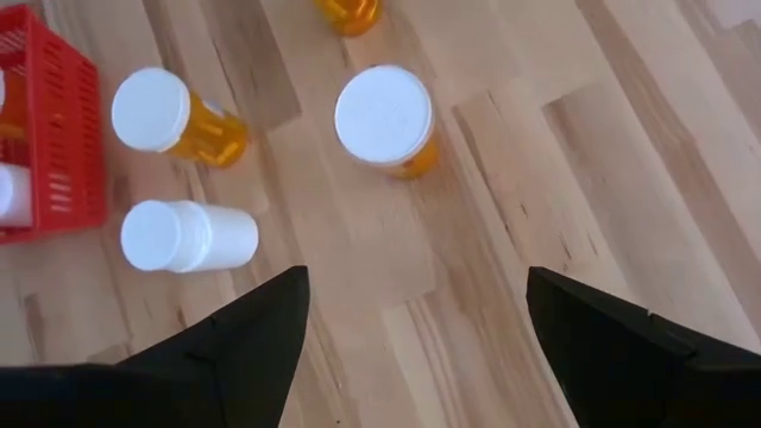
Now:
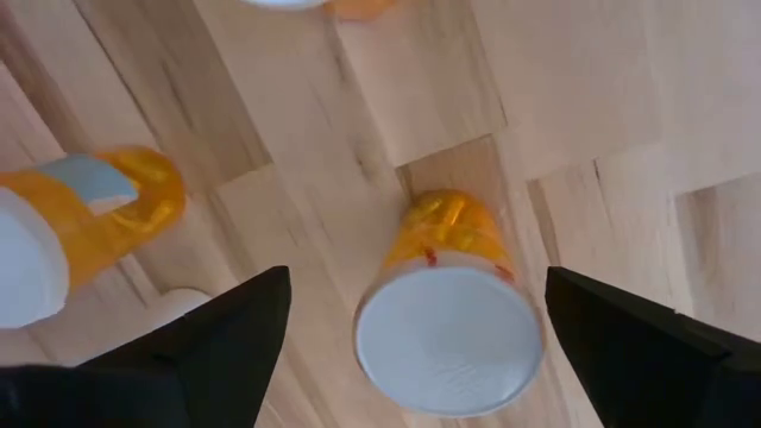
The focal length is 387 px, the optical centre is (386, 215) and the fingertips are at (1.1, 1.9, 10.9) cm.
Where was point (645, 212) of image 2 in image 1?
[525, 118]
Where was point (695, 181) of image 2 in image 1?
[549, 96]
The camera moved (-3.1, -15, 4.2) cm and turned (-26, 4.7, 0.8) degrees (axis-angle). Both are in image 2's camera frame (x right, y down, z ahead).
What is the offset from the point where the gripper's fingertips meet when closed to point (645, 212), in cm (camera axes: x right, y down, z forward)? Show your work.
Match in image 1: (525, 118)
Lens distortion: small
Without the rotation = (525, 118) rotated by (26, -4.7, -0.8) degrees = (518, -106)
Parallax in y = -106 - 212 = -318 px
Pixels from centre = -106 - 215 = -321 px
Depth = (focal length · move down - pixels from centre · move ahead) / parallax = (387 · (-15) - (-321) · 4.2) / (-318) = (-5805 - (-1348.2)) / (-318) = -4456.8 / (-318) = 14.0 cm
Right of the camera = (x - centre x) · depth / focal length = (645 - 386) · 14.0 / 387 = 9.4 cm
Down from the camera = (y - centre y) · depth / focal length = (212 - 215) · 14.0 / 387 = -0.1 cm
From the fingertips = (right, down, depth) - fingertips = (9.4, -0.1, 14.0) - (1.1, 1.9, 10.9) = (8.3, -2.0, 3.1) cm
Between the fingers? no
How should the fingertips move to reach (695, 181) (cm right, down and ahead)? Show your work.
Match in image 1: (549, 96)
Lens distortion: small
Without the rotation = (549, 96) rotated by (26, -4.7, -0.8) degrees = (551, -140)
Parallax in y = -140 - 181 = -321 px
Pixels from centre = -140 - 215 = -355 px
Depth = (focal length · move down - pixels from centre · move ahead) / parallax = (387 · (-15) - (-355) · 4.2) / (-321) = (-5805 - (-1491)) / (-321) = -4314 / (-321) = 13.4 cm
Right of the camera = (x - centre x) · depth / focal length = (695 - 386) · 13.4 / 387 = 10.7 cm
Down from the camera = (y - centre y) · depth / focal length = (181 - 215) · 13.4 / 387 = -1.2 cm
From the fingertips = (right, down, depth) - fingertips = (10.7, -1.2, 13.4) - (1.1, 1.9, 10.9) = (9.6, -3.1, 2.5) cm
Between the fingers? no
